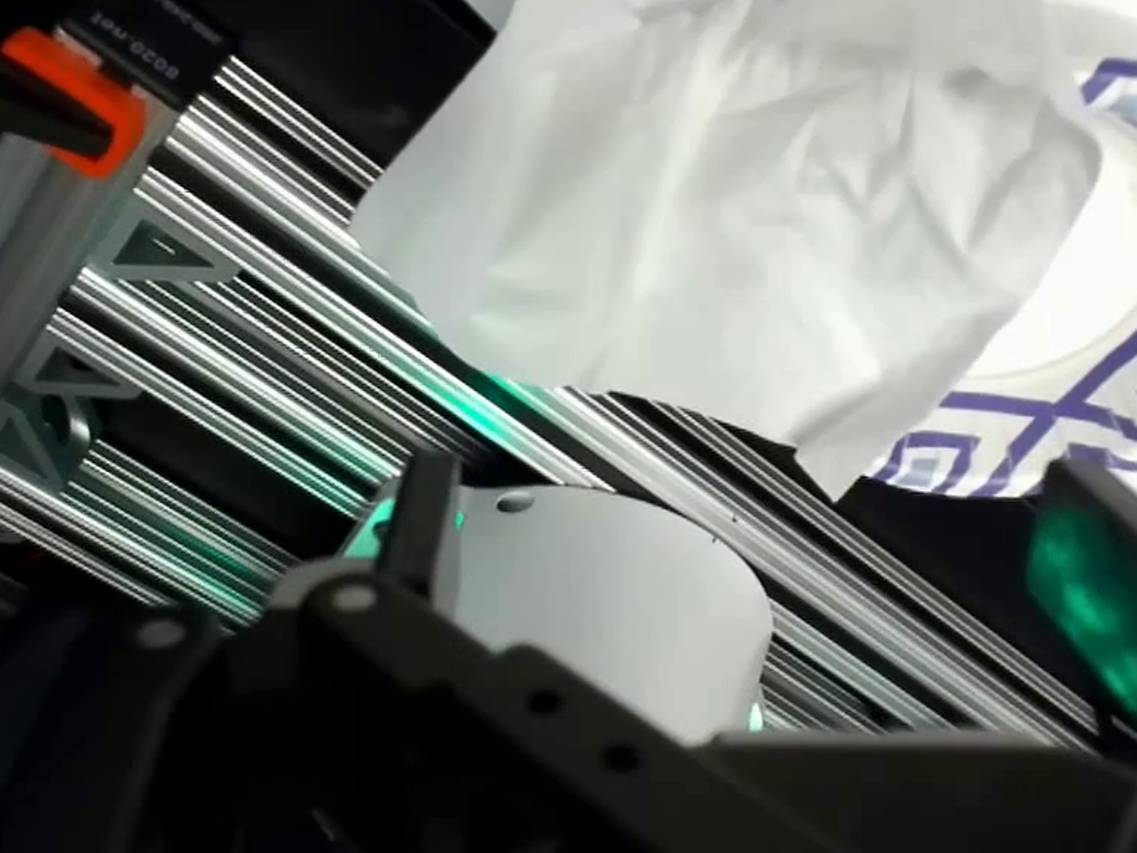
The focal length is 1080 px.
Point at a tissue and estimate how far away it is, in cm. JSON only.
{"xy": [725, 206], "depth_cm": 28.7}
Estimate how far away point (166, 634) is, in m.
0.105
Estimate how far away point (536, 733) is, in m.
0.087
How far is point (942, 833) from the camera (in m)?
0.085
